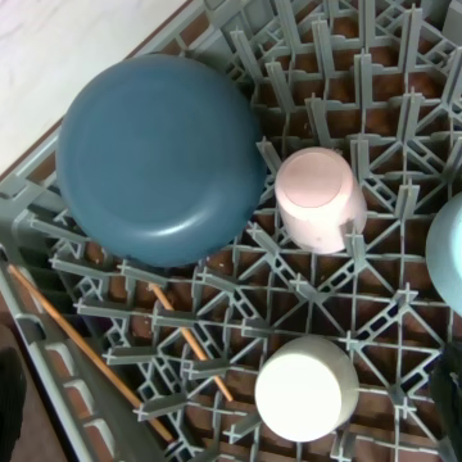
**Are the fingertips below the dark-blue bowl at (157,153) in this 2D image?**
Yes.

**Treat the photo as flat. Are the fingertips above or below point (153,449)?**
The fingertips appear above point (153,449) in the photo.

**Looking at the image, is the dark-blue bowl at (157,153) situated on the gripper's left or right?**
Looks like left.

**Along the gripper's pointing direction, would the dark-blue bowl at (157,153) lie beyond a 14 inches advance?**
No.

